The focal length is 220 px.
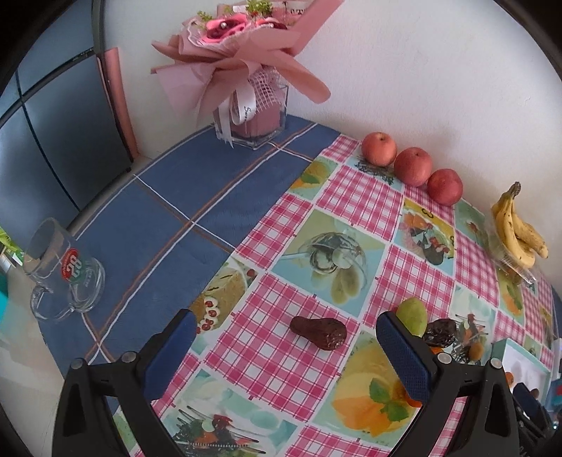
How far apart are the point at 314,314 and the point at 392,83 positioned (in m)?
0.452

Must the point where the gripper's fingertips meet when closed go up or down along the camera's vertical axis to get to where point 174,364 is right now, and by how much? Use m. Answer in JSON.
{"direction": "down", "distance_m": 0.017}

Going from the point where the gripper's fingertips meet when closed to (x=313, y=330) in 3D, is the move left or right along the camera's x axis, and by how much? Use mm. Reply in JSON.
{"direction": "right", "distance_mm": 27}

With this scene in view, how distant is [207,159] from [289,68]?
0.222 metres

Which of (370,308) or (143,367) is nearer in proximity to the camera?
(143,367)

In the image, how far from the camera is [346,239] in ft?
0.916

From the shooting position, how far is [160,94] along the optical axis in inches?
26.43

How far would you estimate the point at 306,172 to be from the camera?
1.135ft

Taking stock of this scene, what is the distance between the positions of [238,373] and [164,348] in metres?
0.142

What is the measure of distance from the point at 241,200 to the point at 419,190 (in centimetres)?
33.9

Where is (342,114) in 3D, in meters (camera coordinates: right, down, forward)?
(0.133, -0.307, 0.416)

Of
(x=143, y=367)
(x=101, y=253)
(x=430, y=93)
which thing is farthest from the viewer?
(x=430, y=93)

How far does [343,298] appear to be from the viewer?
0.236 meters

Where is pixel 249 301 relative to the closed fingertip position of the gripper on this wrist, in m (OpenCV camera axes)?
(-0.038, 0.024, 0.098)

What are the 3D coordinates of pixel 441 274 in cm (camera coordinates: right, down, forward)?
(23.1, 3.9, 25.5)

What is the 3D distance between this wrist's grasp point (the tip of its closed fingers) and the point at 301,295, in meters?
0.109

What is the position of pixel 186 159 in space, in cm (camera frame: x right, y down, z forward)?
(-19.0, -17.0, 36.1)

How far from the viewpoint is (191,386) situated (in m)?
0.171

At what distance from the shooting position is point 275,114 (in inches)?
14.62

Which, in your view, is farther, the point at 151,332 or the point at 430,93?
the point at 430,93

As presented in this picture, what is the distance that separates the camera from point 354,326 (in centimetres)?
21.9

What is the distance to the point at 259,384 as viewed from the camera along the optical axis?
0.181 metres

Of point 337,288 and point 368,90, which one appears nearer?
point 337,288

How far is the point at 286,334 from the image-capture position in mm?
212

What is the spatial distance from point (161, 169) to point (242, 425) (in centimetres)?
42.2

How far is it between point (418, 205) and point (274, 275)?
286mm

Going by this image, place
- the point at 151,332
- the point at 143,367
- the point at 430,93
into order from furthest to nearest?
the point at 430,93 → the point at 151,332 → the point at 143,367
